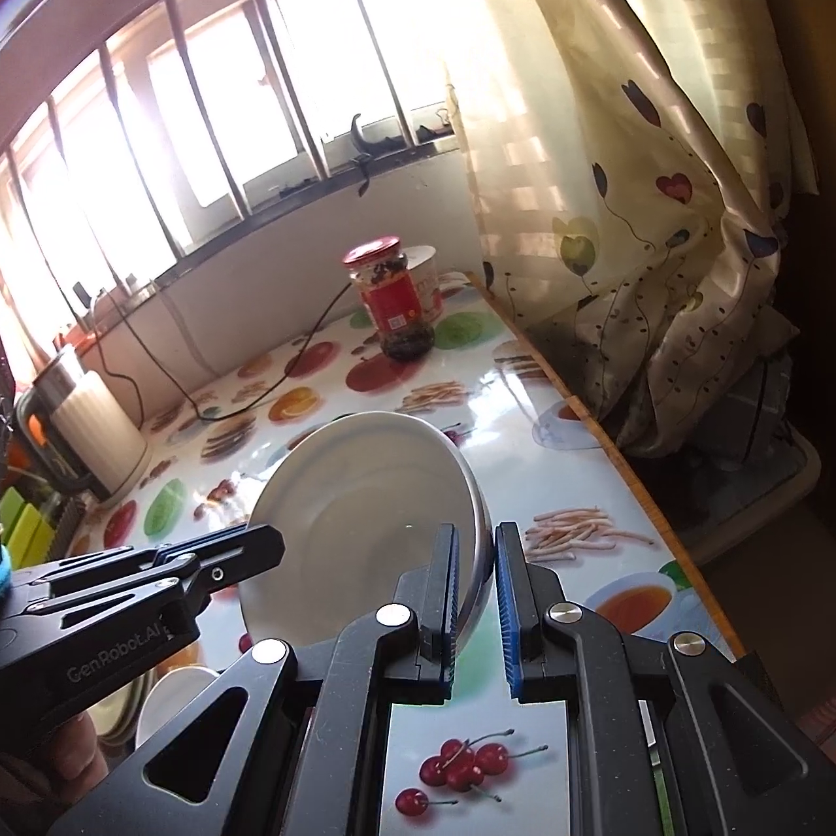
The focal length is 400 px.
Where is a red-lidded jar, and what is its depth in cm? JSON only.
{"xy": [378, 265], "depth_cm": 37.9}
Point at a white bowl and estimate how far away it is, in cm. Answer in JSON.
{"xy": [359, 501], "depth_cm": 15.8}
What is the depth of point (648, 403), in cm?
48.4
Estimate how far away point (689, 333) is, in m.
0.414
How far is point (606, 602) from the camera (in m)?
0.202
